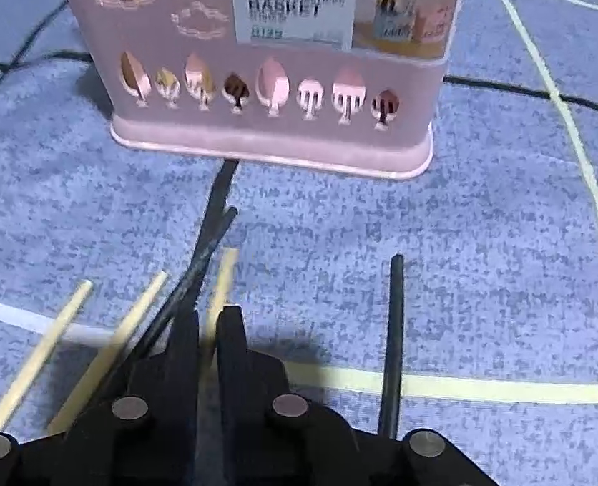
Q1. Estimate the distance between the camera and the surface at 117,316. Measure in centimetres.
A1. 14.2 centimetres

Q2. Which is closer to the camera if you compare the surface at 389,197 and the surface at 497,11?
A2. The surface at 389,197

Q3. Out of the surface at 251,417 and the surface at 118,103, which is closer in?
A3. The surface at 251,417

